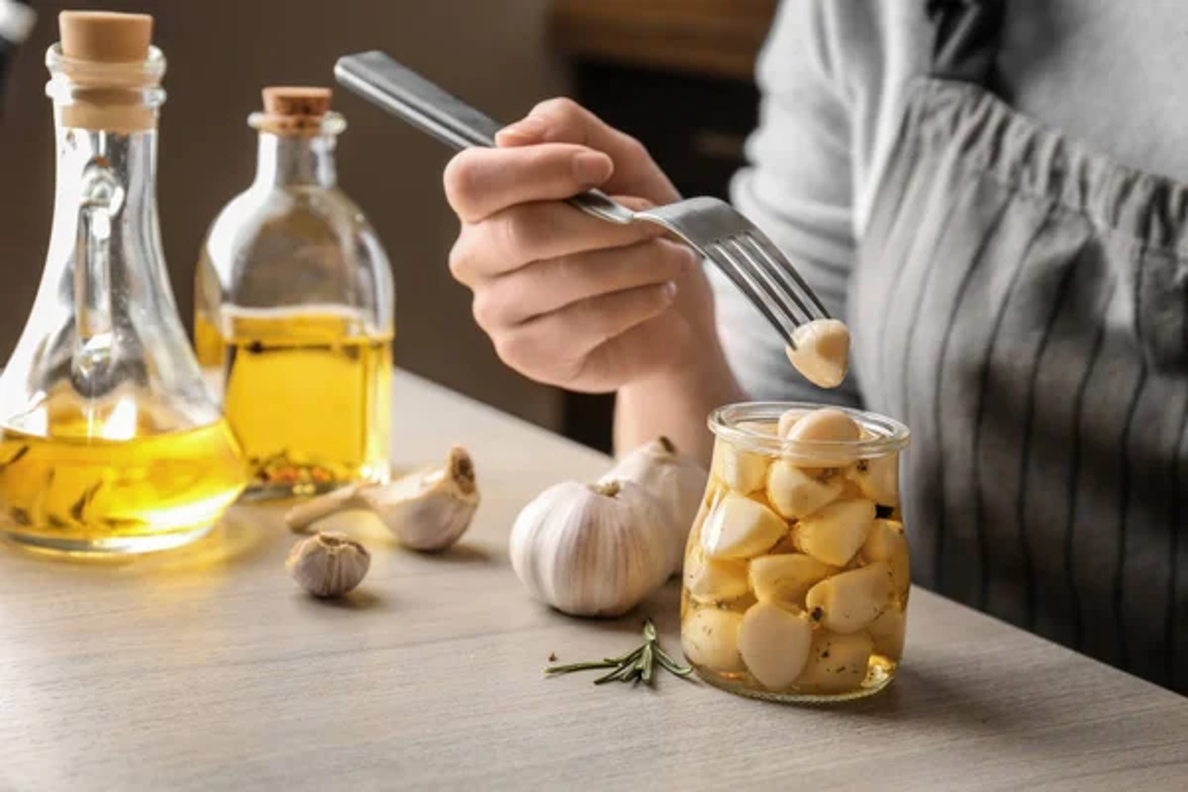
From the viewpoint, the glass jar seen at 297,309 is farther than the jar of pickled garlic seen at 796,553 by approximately 21.3 centimetres.
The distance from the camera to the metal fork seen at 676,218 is 83.6 centimetres.
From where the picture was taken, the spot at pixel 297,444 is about 98.2 centimetres away.
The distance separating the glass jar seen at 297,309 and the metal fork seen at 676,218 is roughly 20.6 centimetres.
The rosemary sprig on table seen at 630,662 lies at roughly 79.8 centimetres from the camera.
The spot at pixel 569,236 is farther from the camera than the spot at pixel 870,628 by 13.8 centimetres.
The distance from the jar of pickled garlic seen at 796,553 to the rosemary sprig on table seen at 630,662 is 7.0 centimetres.
